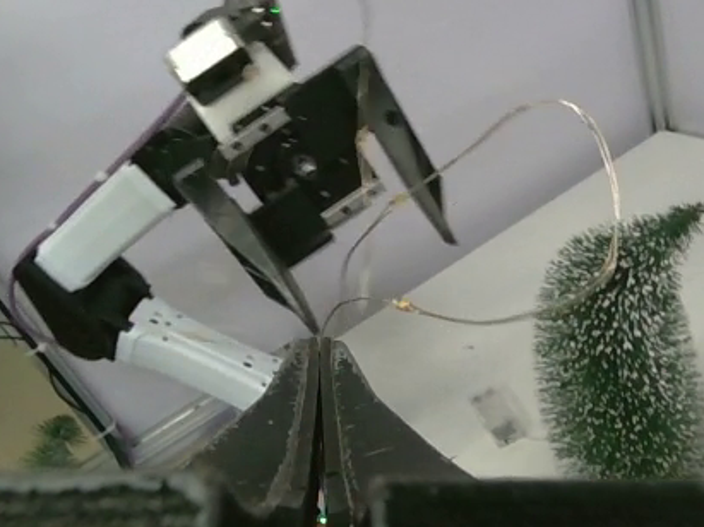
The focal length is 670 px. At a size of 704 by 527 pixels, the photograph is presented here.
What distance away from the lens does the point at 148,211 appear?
1.767 ft

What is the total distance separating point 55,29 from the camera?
0.757 m

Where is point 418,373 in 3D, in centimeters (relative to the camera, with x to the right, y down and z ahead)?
(8.7, 14.5, 88.3)

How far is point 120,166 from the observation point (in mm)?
526

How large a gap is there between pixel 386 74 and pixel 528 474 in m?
0.564

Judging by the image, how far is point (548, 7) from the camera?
1015 mm

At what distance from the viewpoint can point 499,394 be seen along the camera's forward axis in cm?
79.9

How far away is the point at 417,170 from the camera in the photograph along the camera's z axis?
1.317 feet

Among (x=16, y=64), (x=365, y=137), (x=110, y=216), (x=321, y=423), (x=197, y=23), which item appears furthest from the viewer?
(x=16, y=64)

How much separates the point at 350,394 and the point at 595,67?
1.113m

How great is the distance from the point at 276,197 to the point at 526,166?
76.3 centimetres

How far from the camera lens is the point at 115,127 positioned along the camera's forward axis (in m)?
0.821

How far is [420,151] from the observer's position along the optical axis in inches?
16.05

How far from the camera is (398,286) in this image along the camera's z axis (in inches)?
42.58

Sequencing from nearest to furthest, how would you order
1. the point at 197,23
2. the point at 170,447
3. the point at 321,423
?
the point at 321,423 → the point at 197,23 → the point at 170,447

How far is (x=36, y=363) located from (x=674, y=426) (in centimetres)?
74.6

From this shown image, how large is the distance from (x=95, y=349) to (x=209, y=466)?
625 mm

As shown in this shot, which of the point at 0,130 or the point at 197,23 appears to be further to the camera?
the point at 0,130

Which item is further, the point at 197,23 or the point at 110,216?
the point at 110,216

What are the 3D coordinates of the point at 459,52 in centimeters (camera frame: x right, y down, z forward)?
(15.7, -30.8, 98.2)

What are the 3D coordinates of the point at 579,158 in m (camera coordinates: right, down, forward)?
(0.383, -0.177, 1.140)

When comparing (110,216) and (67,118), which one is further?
(67,118)

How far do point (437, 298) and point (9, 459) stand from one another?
2.109 ft
